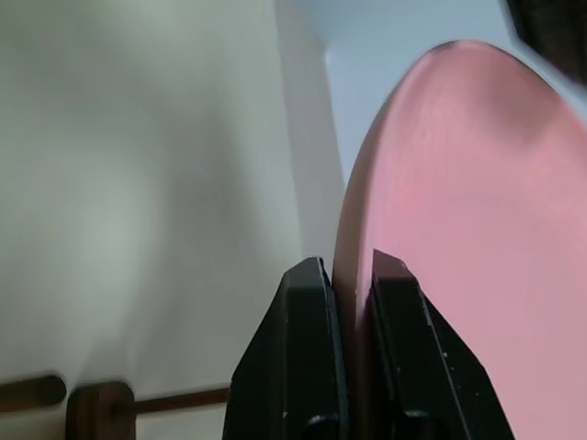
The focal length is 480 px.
| lens-to-surface at (311,340) distance (inches) | 2.6 |
| more distant: the surface at (585,231) or the surface at (347,435) | surface at (585,231) |
| distance camera to the surface at (118,409) (inches) | 8.7 |
| the surface at (557,244) camera distance (inches) | 7.3 |
| Euclidean distance the surface at (347,435) to the surface at (557,244) (inches) | 6.2 |
| the surface at (268,341) distance from lens (inches) | 2.7 |
| depth of the surface at (361,281) (inches) | 3.0 |
